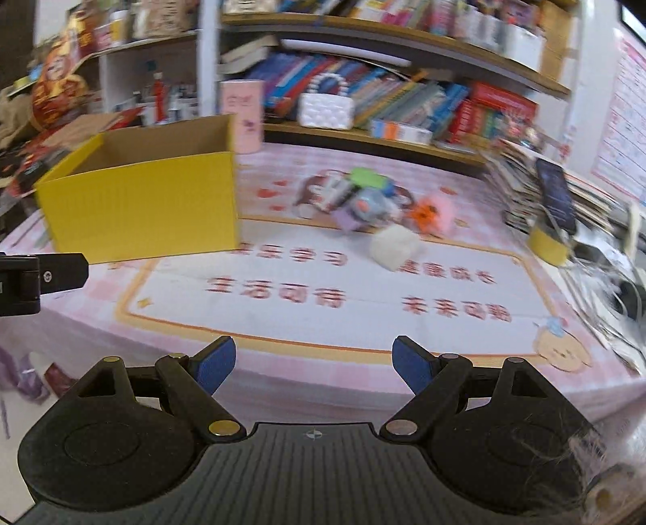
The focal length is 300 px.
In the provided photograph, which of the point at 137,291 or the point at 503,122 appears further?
the point at 503,122

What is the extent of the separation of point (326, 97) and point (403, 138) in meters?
0.209

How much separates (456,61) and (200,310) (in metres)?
0.885

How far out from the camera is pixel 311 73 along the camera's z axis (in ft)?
2.116

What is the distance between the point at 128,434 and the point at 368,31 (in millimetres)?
786

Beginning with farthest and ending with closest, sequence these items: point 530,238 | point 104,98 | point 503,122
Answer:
1. point 104,98
2. point 503,122
3. point 530,238

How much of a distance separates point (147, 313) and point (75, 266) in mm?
153

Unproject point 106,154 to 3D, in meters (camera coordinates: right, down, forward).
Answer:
(-0.346, -0.192, 0.392)

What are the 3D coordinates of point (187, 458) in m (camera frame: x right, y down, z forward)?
(-0.023, 0.036, 0.045)

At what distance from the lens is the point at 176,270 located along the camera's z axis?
0.306 m

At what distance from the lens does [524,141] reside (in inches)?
23.96

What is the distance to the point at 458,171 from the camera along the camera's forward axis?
0.698 m

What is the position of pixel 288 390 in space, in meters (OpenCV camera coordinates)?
(-0.019, 0.094, 0.220)

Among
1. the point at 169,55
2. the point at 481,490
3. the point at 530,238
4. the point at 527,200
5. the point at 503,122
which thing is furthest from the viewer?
the point at 169,55

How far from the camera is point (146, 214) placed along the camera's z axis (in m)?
0.279

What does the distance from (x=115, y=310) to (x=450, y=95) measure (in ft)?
2.732

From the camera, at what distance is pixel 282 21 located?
52.0 centimetres

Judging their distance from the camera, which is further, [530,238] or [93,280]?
[530,238]

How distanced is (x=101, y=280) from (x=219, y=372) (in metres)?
0.267

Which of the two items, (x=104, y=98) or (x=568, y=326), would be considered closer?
(x=568, y=326)

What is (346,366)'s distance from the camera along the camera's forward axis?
237 mm

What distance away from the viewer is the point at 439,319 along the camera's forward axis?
11.20 inches

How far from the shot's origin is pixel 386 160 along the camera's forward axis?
65.3 cm
